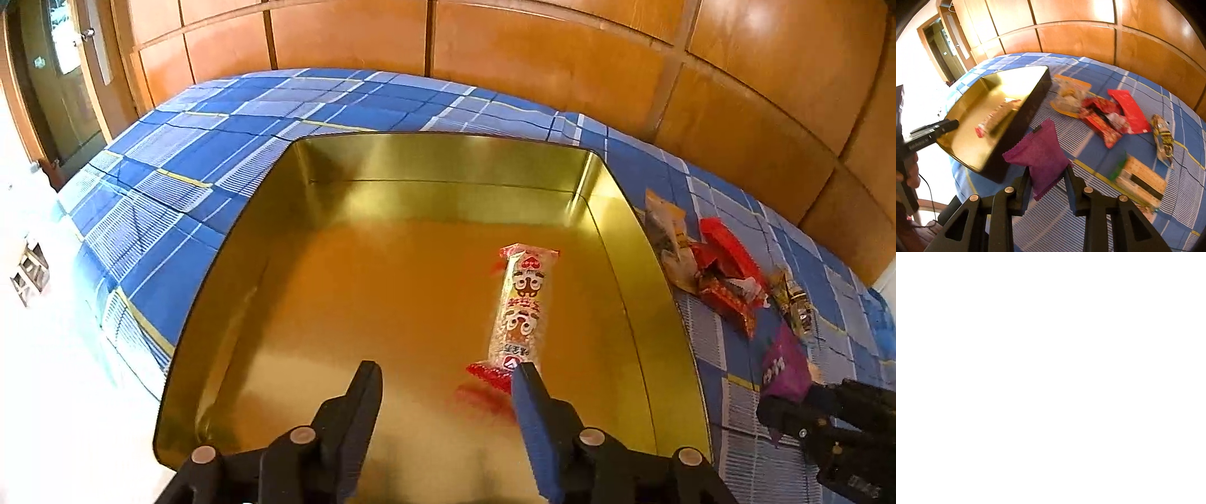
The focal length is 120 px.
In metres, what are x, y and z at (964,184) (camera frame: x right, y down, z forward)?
(-0.170, 0.099, 0.182)

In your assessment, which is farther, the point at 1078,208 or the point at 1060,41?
the point at 1060,41

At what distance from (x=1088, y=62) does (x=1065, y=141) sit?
324 millimetres

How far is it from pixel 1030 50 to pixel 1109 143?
0.657 metres

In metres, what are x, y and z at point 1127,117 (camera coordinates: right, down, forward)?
(0.149, -0.034, 0.187)

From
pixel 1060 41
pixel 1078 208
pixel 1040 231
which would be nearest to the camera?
pixel 1078 208

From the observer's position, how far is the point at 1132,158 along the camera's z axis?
143 millimetres

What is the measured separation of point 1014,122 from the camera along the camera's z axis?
0.173m

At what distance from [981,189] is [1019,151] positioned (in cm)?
13.8

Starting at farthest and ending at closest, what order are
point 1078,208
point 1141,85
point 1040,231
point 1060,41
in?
point 1060,41, point 1141,85, point 1040,231, point 1078,208

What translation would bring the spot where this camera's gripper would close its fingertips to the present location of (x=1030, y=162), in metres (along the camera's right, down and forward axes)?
(-0.017, -0.013, -0.030)

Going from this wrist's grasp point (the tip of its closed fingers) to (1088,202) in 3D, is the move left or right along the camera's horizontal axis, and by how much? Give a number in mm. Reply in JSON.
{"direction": "right", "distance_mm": 25}

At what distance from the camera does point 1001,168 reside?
164mm

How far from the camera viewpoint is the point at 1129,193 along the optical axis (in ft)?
0.405

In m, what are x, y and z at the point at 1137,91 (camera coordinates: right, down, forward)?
(0.238, -0.118, 0.237)

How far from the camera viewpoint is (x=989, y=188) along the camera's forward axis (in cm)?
16.5

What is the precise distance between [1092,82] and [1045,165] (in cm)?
27.0

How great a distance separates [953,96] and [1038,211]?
697 mm

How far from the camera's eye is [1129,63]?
297 mm

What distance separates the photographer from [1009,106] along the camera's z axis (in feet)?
0.827

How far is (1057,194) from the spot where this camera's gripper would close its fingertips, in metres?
0.050

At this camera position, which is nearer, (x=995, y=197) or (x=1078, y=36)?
(x=995, y=197)

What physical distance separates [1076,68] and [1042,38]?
0.313 meters

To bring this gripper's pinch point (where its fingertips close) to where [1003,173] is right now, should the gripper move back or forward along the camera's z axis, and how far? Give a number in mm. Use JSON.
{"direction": "forward", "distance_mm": 41}

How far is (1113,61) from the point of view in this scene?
1.117 feet

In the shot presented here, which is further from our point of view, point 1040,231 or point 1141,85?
point 1141,85

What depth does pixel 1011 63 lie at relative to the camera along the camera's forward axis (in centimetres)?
48.6
